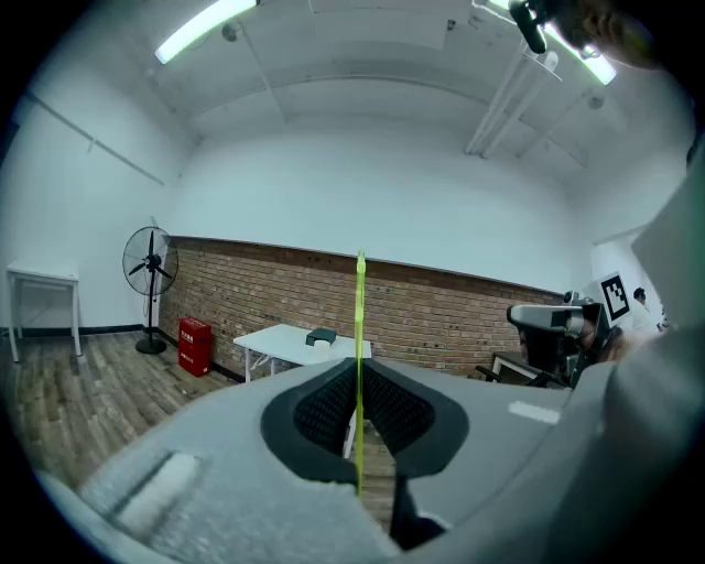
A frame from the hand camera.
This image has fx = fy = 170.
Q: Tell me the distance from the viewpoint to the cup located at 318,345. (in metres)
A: 0.833
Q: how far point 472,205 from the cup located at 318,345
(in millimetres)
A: 1667
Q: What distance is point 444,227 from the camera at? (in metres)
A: 1.247
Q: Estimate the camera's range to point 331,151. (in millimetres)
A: 1382
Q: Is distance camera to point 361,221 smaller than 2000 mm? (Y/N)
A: Y
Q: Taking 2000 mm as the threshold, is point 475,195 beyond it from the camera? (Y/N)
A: N
